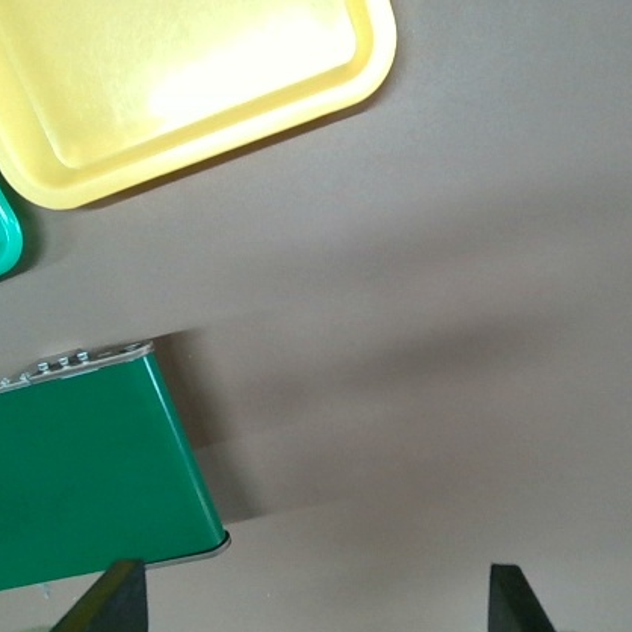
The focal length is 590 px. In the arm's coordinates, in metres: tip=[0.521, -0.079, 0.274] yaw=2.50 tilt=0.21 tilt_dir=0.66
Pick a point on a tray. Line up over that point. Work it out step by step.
Tray: pixel (94, 97)
Going straight down, the gripper lands at: (364, 325)
Gap right in the image ≈ -0.177 m
Gap up in the image ≈ 0.156 m
Image right, in the arm's axes = (cos(yaw), sin(yaw)) = (cos(2.50), sin(2.50)) = (-0.801, 0.598)
Image up, in the arm's axes = (-sin(yaw), cos(yaw)) = (-0.598, -0.801)
Move = gap right * image right + gap up * image up = -0.177 * (-0.801, 0.598) + 0.156 * (-0.598, -0.801) = (0.048, -0.231) m
New position = tip + move = (0.521, -0.079) + (0.048, -0.231) = (0.569, -0.310) m
Distance to move = sqrt(0.048^2 + (-0.231)^2) = 0.236 m
Already lined up (within 0.02 m)? 0.236 >= 0.02, so no
